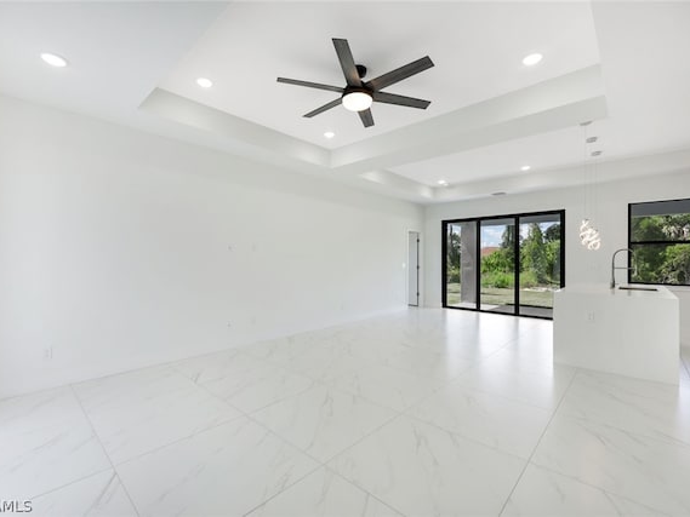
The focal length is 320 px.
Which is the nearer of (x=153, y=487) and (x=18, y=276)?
(x=153, y=487)

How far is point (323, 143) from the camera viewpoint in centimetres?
489

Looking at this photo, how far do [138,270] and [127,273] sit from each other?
114mm

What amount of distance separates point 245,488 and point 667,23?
3884 mm

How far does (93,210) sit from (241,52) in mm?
2290

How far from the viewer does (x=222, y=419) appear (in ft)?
8.42

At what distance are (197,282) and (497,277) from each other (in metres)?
6.61

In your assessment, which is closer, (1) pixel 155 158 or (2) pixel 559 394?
(2) pixel 559 394

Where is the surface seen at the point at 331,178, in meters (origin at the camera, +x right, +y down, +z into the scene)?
(-0.26, -1.48, 5.93)

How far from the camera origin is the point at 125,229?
3562 millimetres

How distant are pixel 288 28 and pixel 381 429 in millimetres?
3160

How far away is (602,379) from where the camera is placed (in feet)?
11.8

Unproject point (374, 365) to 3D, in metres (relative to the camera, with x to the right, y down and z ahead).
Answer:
(0.35, 1.31, 3.96)

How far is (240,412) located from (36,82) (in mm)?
3341

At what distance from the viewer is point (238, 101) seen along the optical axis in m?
3.54

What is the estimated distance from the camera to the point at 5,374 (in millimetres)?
2864

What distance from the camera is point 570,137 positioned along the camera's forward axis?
4578 mm

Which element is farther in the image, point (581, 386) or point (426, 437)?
point (581, 386)

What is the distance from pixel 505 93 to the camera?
3467 millimetres

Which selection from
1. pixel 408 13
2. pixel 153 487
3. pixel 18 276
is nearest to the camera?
pixel 153 487

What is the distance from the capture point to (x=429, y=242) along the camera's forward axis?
8751mm

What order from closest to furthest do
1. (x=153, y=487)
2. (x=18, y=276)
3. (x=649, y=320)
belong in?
(x=153, y=487) < (x=18, y=276) < (x=649, y=320)

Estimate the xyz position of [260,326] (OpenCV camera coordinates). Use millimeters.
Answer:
(-1342, 1064, 4979)
